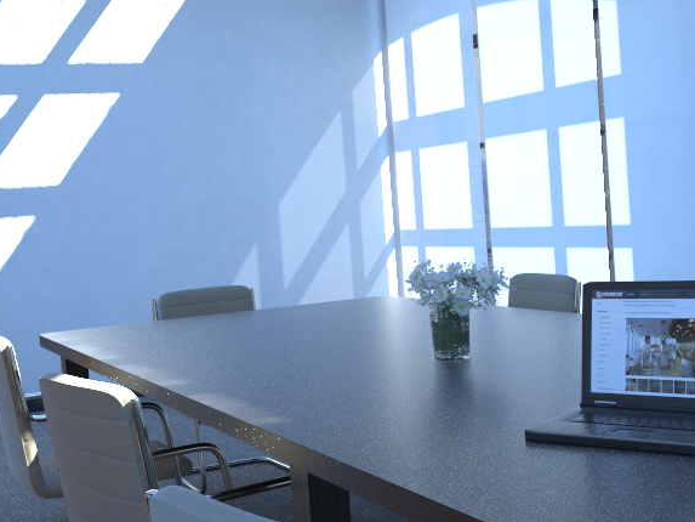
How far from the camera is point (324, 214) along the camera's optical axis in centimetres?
851

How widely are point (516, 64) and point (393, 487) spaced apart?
5.62 metres

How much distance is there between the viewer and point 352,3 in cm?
859

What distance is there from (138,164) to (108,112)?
0.44 meters

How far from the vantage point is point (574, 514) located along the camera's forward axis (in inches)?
64.2

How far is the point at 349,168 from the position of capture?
8601mm

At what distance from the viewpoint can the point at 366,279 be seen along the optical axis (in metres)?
8.69

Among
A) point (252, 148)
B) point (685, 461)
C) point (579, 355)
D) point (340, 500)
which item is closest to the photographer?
point (685, 461)

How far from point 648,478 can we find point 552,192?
5228 mm

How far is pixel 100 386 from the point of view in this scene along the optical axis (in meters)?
2.47

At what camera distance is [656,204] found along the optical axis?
6080mm

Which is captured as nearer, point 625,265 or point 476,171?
point 625,265

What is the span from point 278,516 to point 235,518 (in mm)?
3348

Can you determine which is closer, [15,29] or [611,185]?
[611,185]

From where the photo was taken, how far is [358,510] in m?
4.59

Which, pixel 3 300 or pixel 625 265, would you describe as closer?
pixel 625 265

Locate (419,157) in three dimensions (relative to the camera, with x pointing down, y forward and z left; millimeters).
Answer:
(-804, 8341, -553)

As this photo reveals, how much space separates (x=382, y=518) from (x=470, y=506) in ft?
9.29

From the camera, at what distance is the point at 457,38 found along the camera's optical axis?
7.71m

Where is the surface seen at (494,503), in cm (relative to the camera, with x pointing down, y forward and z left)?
(38, 171, -23)

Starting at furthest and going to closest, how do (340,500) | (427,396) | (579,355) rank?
(579,355) → (427,396) → (340,500)

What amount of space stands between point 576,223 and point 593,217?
17 centimetres

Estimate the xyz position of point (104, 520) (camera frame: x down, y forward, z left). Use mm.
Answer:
(621, 2572, 582)
